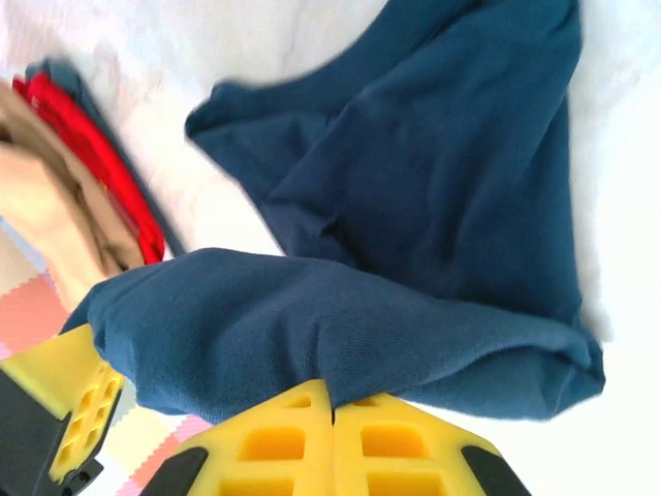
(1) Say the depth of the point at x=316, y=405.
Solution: The point at x=316, y=405 sits about 7.7 centimetres away.
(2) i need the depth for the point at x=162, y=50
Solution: About 27.3 centimetres.
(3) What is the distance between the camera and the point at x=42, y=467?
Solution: Maybe 15.7 centimetres.
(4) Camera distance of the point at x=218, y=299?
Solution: Somewhere near 13.1 centimetres.
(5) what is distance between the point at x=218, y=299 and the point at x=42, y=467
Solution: Roughly 10.6 centimetres.
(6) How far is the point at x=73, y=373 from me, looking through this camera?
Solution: The point at x=73, y=373 sits about 16.7 centimetres away.
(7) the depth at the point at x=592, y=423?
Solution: Estimated at 24.1 centimetres.
